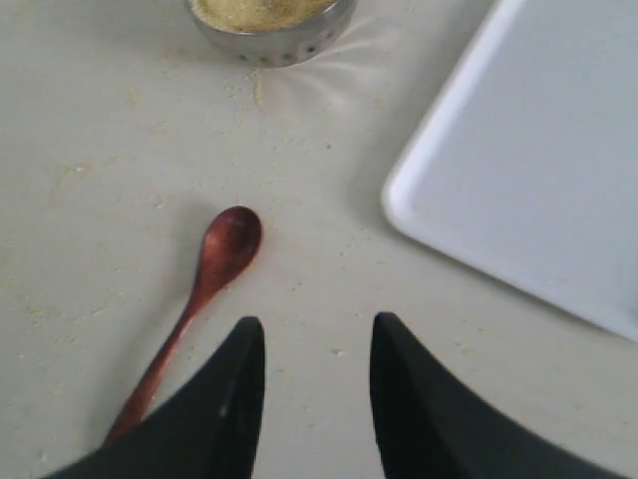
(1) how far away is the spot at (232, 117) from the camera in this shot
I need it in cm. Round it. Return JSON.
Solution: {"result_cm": 40}
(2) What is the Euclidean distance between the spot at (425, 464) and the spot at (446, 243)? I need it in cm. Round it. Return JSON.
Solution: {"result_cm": 26}
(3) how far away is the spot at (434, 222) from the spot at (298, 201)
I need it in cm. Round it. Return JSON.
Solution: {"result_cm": 10}
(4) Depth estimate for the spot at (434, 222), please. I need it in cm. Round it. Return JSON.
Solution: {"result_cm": 33}
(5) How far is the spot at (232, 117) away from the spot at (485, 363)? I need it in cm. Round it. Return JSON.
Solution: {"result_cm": 26}
